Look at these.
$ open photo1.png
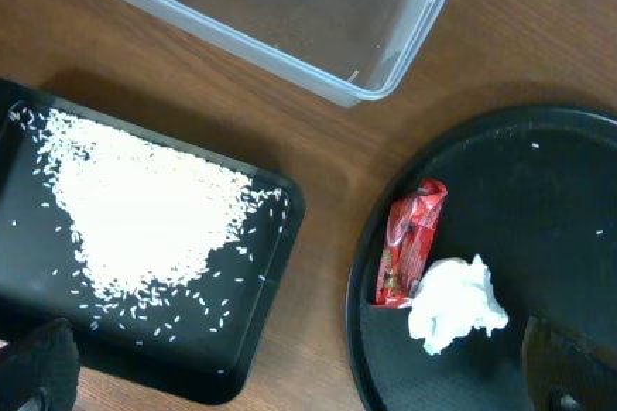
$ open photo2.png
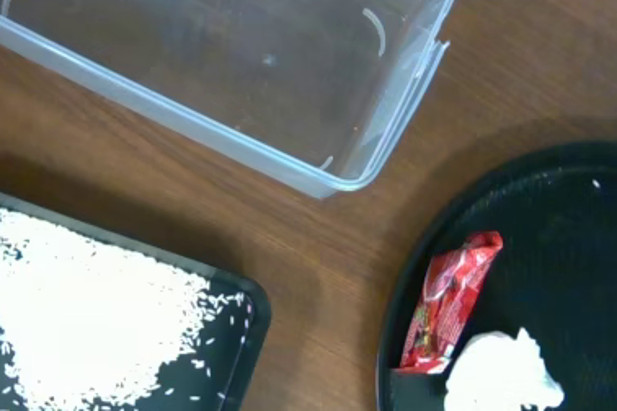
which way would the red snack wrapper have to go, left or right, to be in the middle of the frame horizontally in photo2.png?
left

